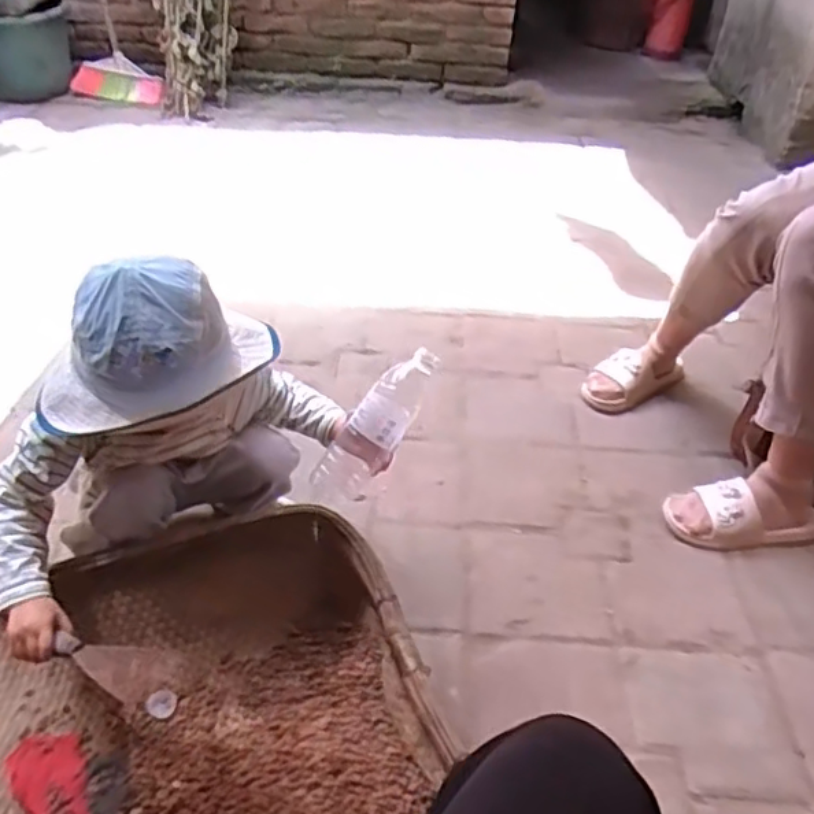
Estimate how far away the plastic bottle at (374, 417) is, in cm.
95.6
